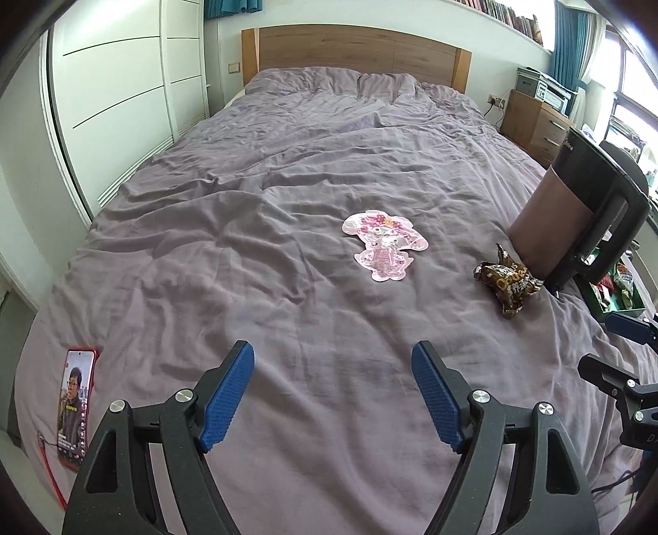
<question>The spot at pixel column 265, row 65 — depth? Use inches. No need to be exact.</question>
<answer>Approximately 47 in.</answer>
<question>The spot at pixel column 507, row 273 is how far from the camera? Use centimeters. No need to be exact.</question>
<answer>Approximately 25 cm.</answer>
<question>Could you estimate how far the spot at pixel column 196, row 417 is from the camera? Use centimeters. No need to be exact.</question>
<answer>Approximately 6 cm.</answer>
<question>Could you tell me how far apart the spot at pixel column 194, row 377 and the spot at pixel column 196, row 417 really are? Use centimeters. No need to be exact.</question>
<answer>Approximately 16 cm.</answer>
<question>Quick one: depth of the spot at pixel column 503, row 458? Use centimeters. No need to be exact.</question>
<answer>Approximately 14 cm.</answer>
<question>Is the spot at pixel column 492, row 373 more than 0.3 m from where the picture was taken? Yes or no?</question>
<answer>No.</answer>
